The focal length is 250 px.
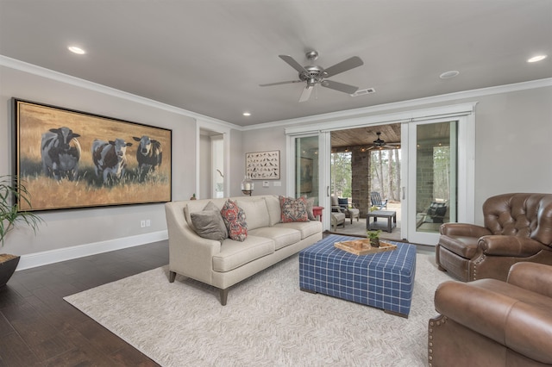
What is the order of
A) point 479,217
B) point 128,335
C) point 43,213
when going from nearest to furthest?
1. point 128,335
2. point 43,213
3. point 479,217

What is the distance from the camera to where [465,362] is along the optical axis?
133 cm

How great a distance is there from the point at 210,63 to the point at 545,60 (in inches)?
163

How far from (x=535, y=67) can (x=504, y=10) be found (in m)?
1.79

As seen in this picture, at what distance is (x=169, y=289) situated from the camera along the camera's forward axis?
2684mm

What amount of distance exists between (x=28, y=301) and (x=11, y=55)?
281 cm

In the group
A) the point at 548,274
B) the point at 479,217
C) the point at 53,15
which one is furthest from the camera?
the point at 479,217

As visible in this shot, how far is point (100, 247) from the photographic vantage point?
3893 mm

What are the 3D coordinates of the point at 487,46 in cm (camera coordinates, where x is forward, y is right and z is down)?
(272, 232, -151)

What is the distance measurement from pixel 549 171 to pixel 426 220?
1.79m

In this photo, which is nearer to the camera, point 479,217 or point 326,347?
point 326,347

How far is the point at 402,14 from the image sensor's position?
220cm

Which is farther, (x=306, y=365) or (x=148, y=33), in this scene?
(x=148, y=33)

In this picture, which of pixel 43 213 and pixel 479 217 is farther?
pixel 479 217

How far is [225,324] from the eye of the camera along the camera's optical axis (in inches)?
80.0

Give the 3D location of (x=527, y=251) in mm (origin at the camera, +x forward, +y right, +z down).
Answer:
(2430, 2464, 663)

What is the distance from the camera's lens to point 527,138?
376 centimetres

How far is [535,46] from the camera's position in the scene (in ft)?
9.01

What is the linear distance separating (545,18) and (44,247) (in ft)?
20.2

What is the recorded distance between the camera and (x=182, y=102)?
4637 millimetres

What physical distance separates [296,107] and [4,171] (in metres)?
4.42

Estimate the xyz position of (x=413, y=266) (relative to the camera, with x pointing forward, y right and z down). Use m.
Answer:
(2.40, 1.33, 0.81)

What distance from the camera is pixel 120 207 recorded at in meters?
4.18
